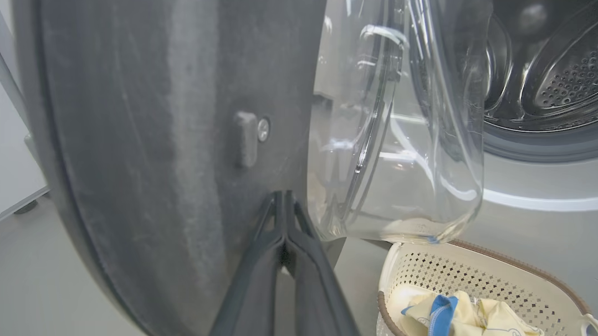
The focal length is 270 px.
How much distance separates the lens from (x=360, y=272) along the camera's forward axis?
613 millimetres

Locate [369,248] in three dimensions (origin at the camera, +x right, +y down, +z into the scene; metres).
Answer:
(0.165, 0.191, 0.661)

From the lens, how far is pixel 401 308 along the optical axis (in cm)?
53.2

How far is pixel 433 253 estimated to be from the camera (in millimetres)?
536

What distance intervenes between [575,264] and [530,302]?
9.6cm

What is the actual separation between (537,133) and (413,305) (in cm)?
35.9

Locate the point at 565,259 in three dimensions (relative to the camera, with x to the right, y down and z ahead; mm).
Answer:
(442, 152, 463)

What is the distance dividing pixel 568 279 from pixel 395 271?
0.990ft

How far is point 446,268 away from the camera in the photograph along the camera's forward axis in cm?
54.2

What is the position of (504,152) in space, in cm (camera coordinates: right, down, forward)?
(32.6, -2.5, 44.7)

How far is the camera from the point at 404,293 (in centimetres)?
55.2

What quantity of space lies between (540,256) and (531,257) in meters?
0.01

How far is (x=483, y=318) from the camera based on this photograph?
1.356ft

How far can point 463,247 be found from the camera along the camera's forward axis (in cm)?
51.2

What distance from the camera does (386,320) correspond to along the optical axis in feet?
1.33

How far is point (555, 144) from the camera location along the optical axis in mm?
408

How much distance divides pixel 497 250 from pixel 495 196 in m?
0.12

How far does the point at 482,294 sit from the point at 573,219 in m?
0.20
